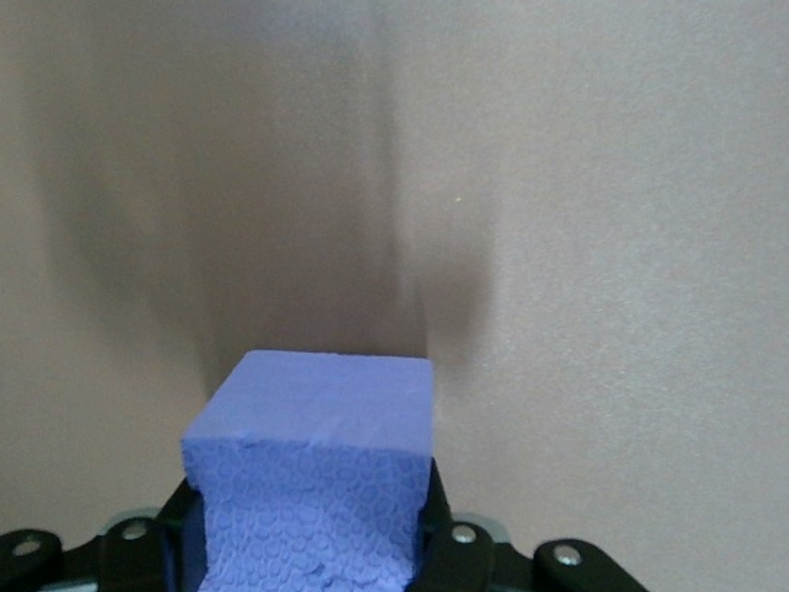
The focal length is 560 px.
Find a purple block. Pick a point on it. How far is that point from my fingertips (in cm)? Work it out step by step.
Where the fingertips would meet: at (317, 501), depth ≈ 16.4 cm
Purple block: at (308, 453), depth ≈ 12.3 cm
Ahead = object depth − fingertip depth = 12.3 − 16.4 = -4.1 cm
Right of the fingertips ≈ 0.1 cm
Down from the fingertips ≈ -2.6 cm
Distance = √(ahead² + right² + down²) = √((-4.1)² + 0.1² + (-2.6)²) = 4.9 cm
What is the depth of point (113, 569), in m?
0.100
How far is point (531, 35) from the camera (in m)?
0.155
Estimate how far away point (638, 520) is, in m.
0.181
